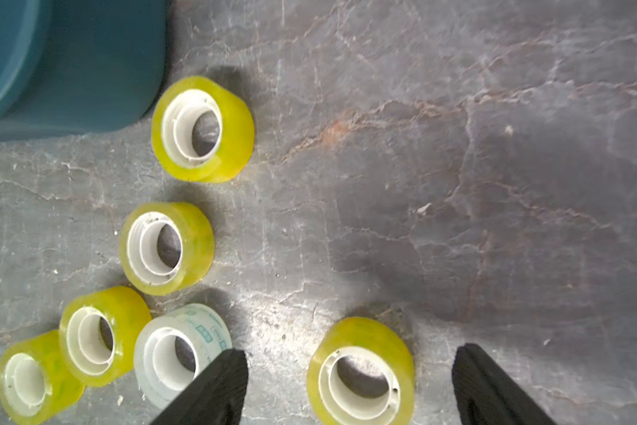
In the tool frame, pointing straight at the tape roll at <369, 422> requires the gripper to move down.
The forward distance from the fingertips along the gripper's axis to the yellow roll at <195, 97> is 9.0 centimeters.
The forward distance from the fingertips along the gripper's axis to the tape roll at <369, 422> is 1.1 centimeters.
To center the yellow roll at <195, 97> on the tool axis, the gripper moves 8.0 centimeters left and 7.0 centimeters up.
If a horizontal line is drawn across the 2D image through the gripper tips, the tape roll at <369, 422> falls below it.
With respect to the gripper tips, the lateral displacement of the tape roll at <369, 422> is 0.8 centimeters right.
